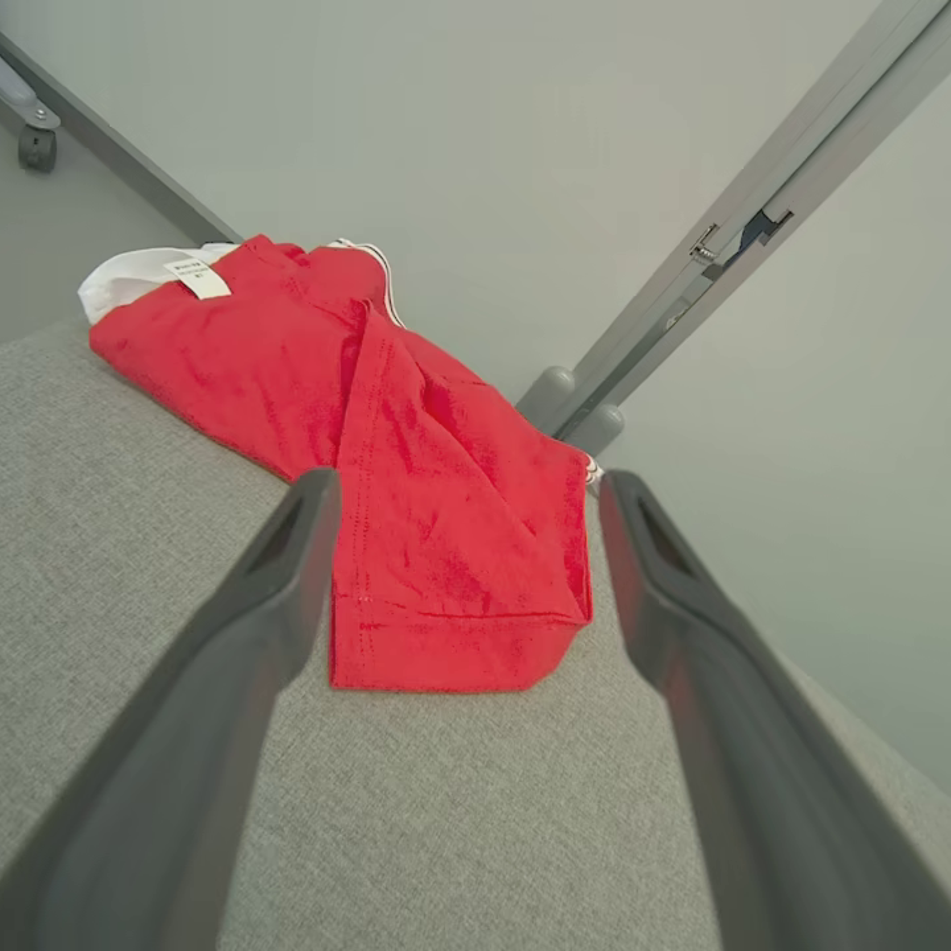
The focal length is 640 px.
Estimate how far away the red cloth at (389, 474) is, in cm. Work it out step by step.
True span: about 26.4 cm
Edge pixels: (231, 253), (537, 680)
Span in the image = sqrt((537 - 231)^2 + (680 - 253)^2) = 525 px
Depth = focal length * true span / span in the image = 640 * 26.4 / 525 = 32.2 cm
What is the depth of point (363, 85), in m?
0.60
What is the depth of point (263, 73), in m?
0.65
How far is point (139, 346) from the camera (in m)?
0.29
